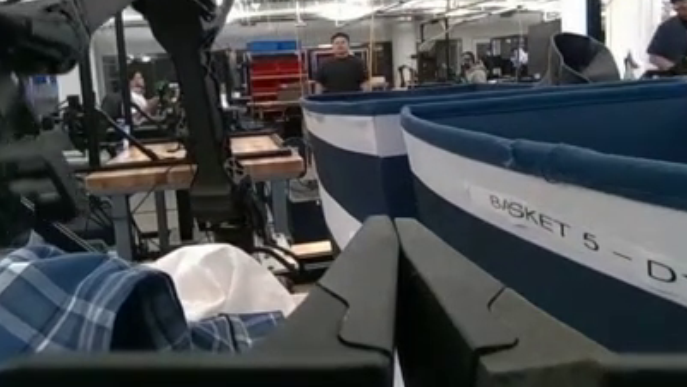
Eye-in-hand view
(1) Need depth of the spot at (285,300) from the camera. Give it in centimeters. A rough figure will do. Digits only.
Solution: 51
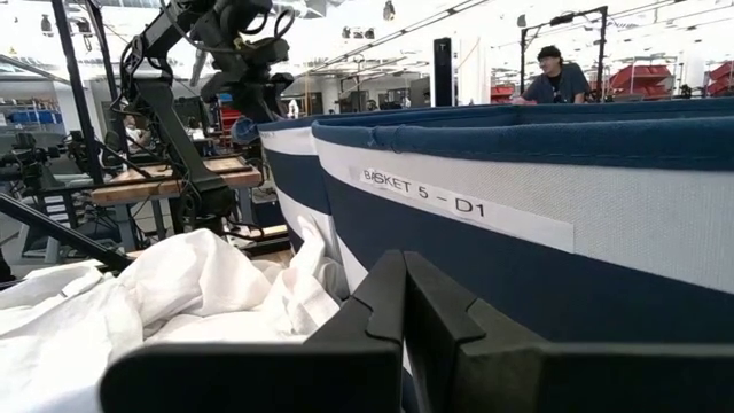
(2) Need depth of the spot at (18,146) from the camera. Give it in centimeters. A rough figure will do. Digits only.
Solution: 202
